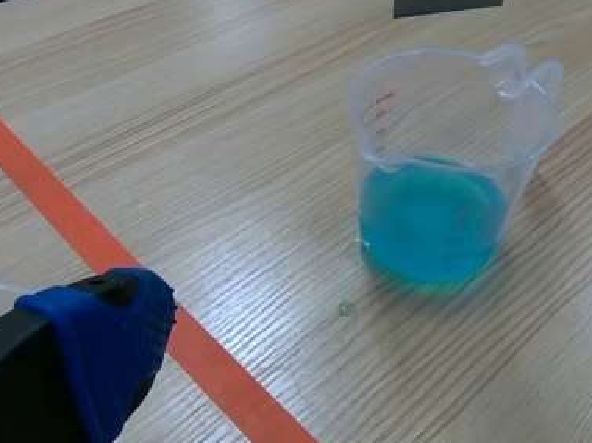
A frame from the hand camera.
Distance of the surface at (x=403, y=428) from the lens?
25.3 cm

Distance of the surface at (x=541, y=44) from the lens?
47.1 cm

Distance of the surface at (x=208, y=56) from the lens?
46.4 cm

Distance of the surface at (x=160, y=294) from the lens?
10.8 cm

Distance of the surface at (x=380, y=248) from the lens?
30.3 cm

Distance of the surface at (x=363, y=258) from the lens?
32.2 cm

